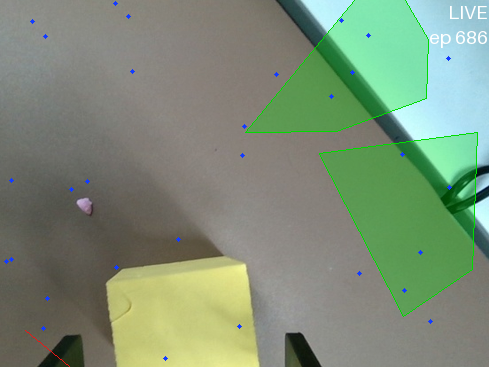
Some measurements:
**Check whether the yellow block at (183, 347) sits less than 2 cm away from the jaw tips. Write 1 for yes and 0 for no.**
1

